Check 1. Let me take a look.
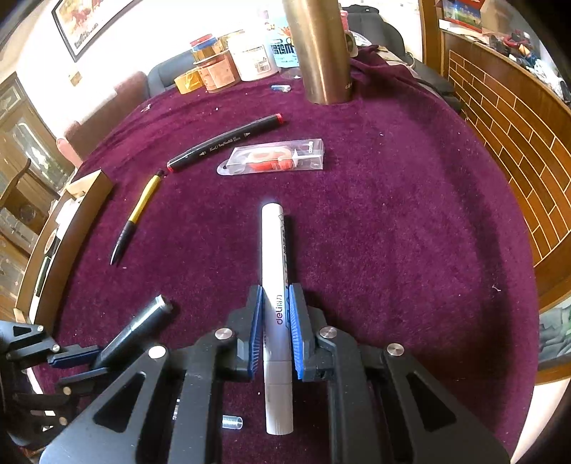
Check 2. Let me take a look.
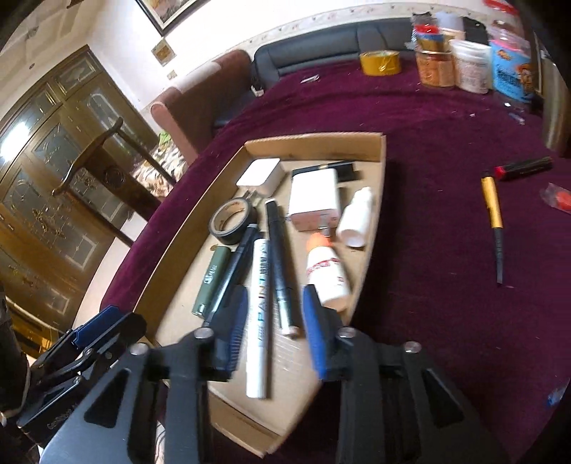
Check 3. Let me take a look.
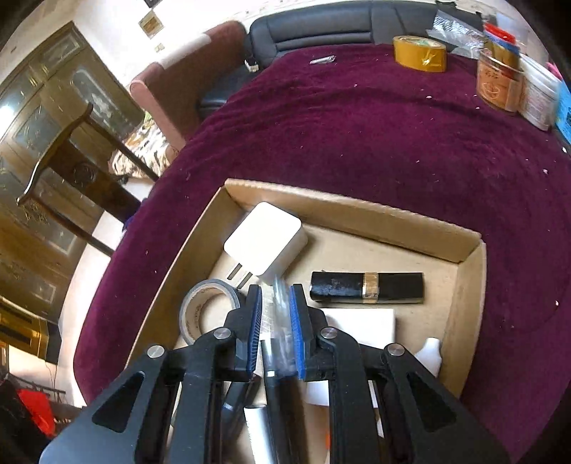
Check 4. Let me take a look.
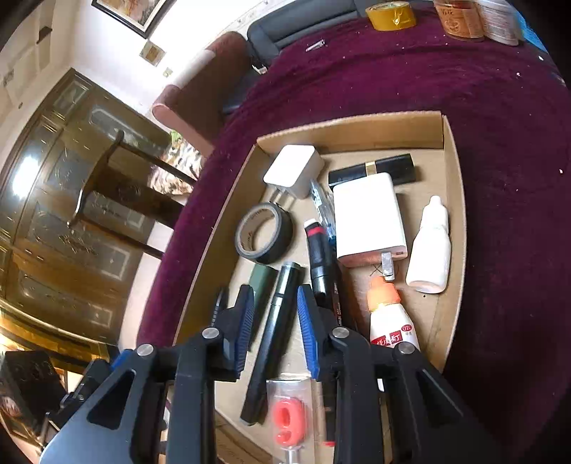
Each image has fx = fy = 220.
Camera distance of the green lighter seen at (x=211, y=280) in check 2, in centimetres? 21 centimeters
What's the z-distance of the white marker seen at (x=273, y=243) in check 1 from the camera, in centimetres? 13 centimeters
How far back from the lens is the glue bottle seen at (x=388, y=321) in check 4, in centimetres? 10 centimeters
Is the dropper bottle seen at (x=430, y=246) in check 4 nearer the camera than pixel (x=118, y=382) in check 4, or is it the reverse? Pixel (x=118, y=382) in check 4
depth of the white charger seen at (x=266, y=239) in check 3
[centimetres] 16 centimeters
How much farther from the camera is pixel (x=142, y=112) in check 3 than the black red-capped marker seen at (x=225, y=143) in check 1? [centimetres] 203 centimeters
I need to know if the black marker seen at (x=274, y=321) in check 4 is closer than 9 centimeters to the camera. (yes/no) No
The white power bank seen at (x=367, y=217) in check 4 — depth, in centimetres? 13 centimeters
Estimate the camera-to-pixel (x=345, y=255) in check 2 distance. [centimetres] 18 centimeters
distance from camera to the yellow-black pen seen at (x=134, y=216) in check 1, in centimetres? 21 centimeters
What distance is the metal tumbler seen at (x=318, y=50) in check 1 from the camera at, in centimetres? 18 centimeters
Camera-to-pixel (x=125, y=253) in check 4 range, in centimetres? 240 centimeters
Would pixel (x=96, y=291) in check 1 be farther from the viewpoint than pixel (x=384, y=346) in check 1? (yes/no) Yes
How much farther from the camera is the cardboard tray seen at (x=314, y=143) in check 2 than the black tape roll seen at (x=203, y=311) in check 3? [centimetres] 8 centimeters
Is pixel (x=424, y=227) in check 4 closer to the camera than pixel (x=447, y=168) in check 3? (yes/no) Yes
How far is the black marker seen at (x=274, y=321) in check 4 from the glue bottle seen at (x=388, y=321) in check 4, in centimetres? 9 centimeters
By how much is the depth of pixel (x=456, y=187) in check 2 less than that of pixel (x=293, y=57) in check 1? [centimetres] 11 centimeters
